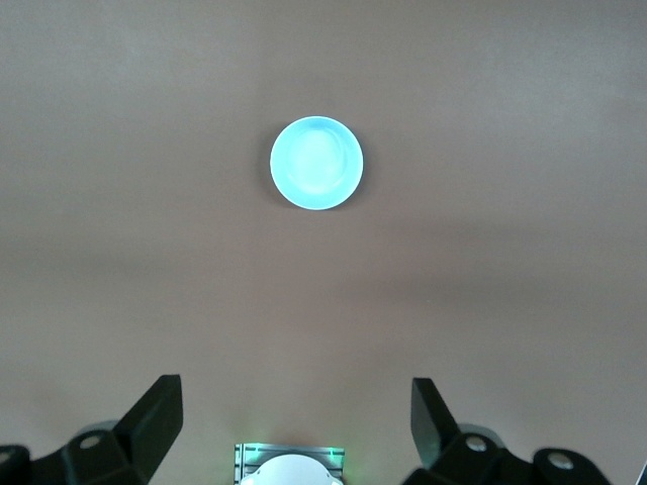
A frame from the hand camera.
<question>How far is the blue bowl at x=316, y=163 from where the picture was taken? [cm] Number only.</question>
<answer>54.8</answer>
<question>How far is the surface at x=56, y=319 from where the picture was taken? [cm] Number only.</question>
<answer>60.4</answer>
<question>How far is the surface at x=190, y=38 from where the picture was taken? [cm] Number only.</question>
<answer>49.7</answer>
<question>How far is the surface at x=223, y=118 from where the picture was taken? [cm] Number only.</question>
<answer>52.8</answer>
